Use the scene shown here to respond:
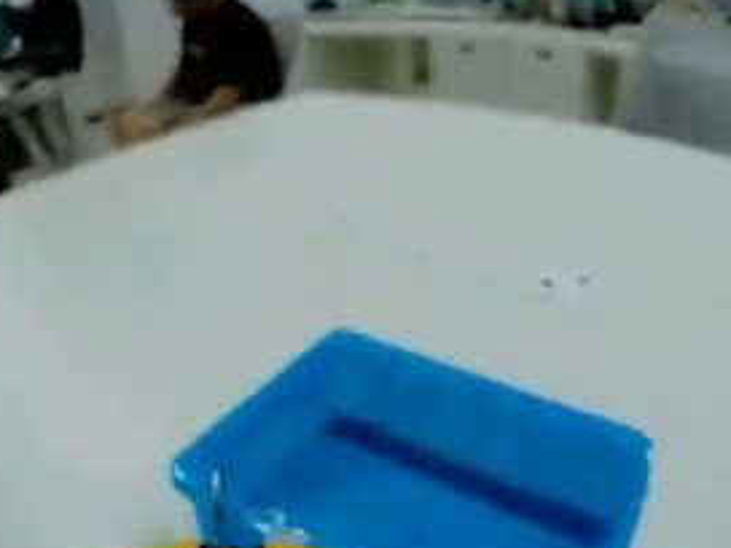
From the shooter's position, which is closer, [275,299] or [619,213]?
[275,299]

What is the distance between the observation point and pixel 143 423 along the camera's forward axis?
30.0cm

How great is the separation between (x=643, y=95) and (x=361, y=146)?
855 millimetres

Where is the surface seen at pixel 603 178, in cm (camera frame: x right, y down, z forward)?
(30.0, -11.3, 65.8)

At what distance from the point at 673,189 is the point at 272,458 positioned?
602 mm

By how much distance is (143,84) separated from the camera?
12.116ft

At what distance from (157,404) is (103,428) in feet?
0.119

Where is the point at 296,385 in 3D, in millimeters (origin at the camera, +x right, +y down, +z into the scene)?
(-31, 53, 264)

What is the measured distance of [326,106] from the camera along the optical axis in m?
1.030

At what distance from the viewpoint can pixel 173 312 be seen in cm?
40.6

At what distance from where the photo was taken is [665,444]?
0.284 meters

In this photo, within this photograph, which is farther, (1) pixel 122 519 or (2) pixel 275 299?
(2) pixel 275 299

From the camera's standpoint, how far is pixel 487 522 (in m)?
0.245

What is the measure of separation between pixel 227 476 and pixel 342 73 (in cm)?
340.2

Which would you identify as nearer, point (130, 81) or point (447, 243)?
point (447, 243)

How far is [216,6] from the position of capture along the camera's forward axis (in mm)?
1812

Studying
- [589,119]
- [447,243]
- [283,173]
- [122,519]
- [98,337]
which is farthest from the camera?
[589,119]

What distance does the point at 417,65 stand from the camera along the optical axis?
3.662 m

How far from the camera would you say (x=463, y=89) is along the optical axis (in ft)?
8.340

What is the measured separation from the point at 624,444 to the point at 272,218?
0.417 m

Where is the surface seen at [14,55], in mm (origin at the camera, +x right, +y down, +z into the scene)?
(-1010, -666, 1364)

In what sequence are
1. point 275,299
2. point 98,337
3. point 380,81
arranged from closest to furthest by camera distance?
point 98,337, point 275,299, point 380,81

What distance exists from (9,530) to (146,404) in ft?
0.379
